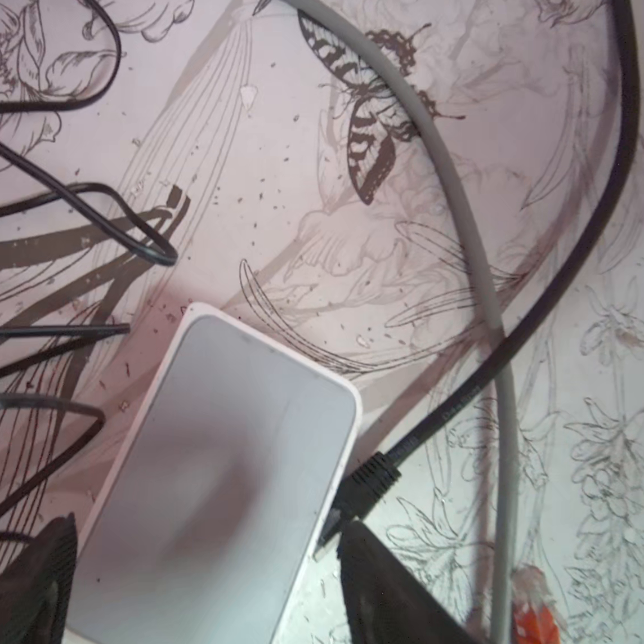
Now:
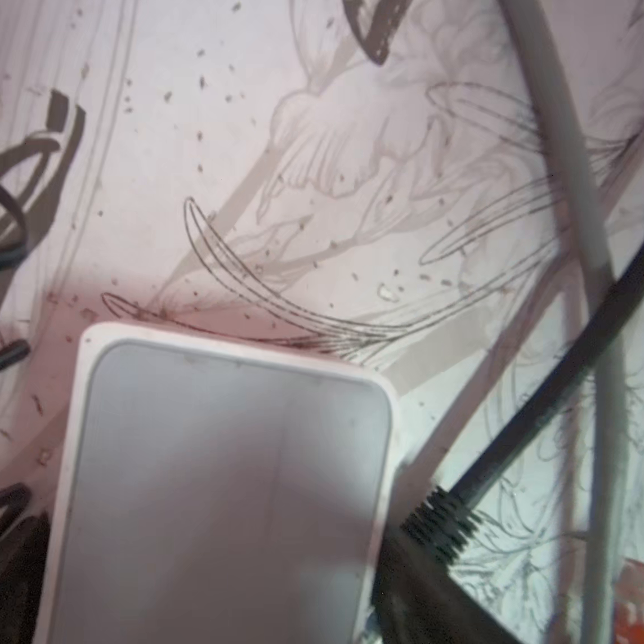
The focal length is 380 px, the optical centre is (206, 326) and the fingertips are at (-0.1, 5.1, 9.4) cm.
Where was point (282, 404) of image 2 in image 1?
[292, 384]
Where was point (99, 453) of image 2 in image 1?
[178, 377]
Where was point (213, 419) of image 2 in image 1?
[248, 383]
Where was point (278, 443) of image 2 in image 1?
[283, 409]
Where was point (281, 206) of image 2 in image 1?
[300, 274]
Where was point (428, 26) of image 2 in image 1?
[398, 188]
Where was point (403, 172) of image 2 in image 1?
[378, 268]
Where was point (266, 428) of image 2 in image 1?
[279, 397]
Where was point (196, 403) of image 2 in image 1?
[242, 366]
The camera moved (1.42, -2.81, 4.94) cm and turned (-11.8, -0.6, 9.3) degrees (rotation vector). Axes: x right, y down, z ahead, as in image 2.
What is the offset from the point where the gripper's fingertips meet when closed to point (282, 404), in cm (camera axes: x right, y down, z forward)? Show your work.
Match in image 1: (292, 384)
Lens distortion: small
Corrected for the turn = (292, 384) rotated by (11.8, 0.6, -9.3) degrees = (298, 291)
Shift in y = 291 − 404 = -113 px
Pixels from centre = 291 − 326 = -35 px
Depth = (focal length × move down − pixels from centre × move ahead) / shift = (380 × (-2.81) − (-35) × 4.94) / (-113) = (-1067.8 − (-172.9)) / (-113) = -894.9 / (-113) = 7.9 cm
Right of the camera = (x − centre x) × depth / focal length = (282 − 206) × 7.9 / 380 = 1.6 cm
Down from the camera = (y − centre y) × depth / focal length = (404 − 326) × 7.9 / 380 = 1.6 cm
Offset = (right, down, depth) − fingertips = (1.6, 1.6, 7.9) − (-0.1, 5.1, 9.4) = (1.7, -3.5, -1.5) cm
Between the fingers? no
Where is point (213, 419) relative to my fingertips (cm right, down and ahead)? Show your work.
Match in image 1: (248, 383)
Lens distortion: small
Corrected for the turn = (248, 383) rotated by (11.8, 0.6, -9.3) degrees = (254, 297)
Shift in y = 297 − 419 = -122 px
Pixels from centre = 297 − 326 = -29 px
Depth = (focal length × move down − pixels from centre × move ahead) / shift = (380 × (-2.81) − (-29) × 4.94) / (-122) = (-1067.8 − (-143.26)) / (-122) = -924.54 / (-122) = 7.6 cm
Right of the camera ≈ 0.1 cm
Down from the camera ≈ 1.7 cm
Offset = (right, down, depth) − fingertips = (0.1, 1.7, 7.6) − (-0.1, 5.1, 9.4) = (0.2, -3.4, -1.8) cm
Between the fingers? no
